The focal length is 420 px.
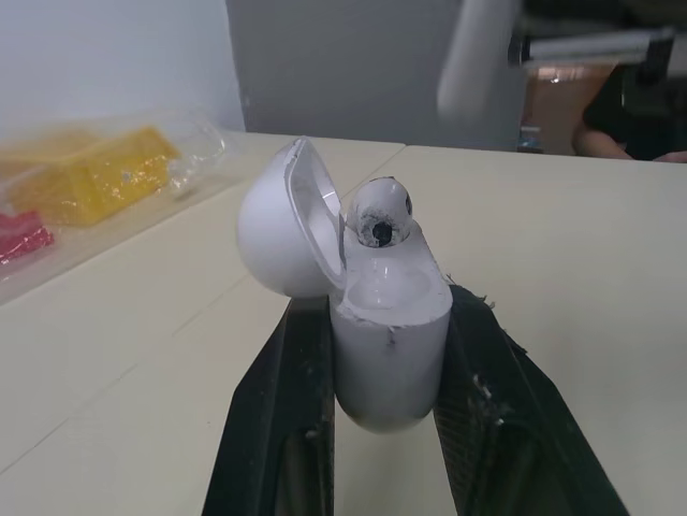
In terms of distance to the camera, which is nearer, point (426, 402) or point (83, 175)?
point (426, 402)

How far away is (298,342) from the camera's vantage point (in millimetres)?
65

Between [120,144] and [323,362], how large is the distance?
545mm

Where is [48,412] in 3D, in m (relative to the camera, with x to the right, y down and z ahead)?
(-0.161, 0.084, 0.226)

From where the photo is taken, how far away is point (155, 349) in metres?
0.267

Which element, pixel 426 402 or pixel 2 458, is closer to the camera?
pixel 426 402

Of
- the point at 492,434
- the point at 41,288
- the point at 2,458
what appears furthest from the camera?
the point at 41,288

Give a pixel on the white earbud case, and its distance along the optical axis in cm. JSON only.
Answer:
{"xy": [388, 345], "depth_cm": 6.5}

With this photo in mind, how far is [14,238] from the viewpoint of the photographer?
0.397 metres

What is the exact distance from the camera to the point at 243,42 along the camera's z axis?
84.2 centimetres

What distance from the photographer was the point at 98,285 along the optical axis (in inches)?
13.62

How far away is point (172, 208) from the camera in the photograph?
0.479 metres

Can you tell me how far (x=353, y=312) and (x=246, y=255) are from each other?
20 millimetres

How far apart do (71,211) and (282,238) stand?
489mm

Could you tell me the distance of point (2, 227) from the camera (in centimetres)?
39.4

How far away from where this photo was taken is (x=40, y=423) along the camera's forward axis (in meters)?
0.220

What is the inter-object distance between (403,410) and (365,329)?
0.018 m

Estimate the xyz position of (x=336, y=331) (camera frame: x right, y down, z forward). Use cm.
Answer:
(-0.1, 1.2, 6.9)
